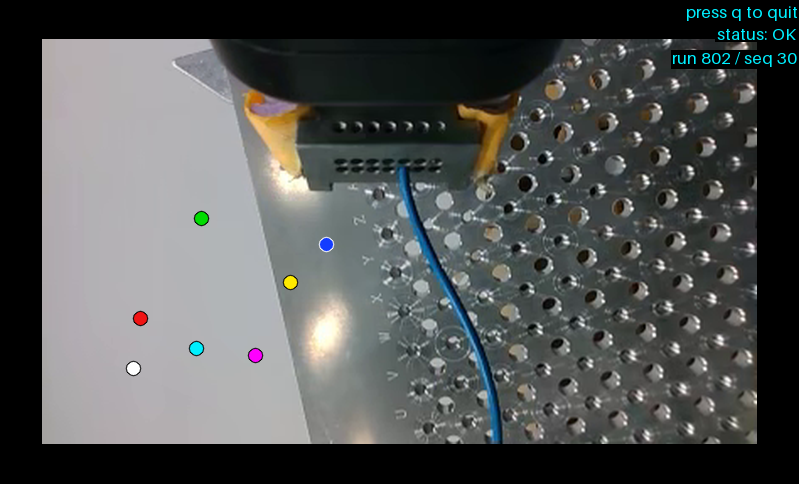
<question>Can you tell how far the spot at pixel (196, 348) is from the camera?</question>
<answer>27.4 cm</answer>
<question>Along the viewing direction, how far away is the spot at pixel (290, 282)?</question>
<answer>25.7 cm</answer>
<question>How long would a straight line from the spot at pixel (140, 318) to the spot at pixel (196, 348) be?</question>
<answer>3.5 cm</answer>
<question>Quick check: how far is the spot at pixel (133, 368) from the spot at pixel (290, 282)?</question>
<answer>10.5 cm</answer>
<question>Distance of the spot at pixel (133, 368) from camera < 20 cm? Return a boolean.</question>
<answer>false</answer>
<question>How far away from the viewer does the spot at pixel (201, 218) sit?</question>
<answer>27.1 cm</answer>
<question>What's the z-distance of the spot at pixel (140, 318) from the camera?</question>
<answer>27.7 cm</answer>
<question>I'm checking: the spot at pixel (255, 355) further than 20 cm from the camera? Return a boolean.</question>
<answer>true</answer>
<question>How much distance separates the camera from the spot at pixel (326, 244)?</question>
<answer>25.3 cm</answer>
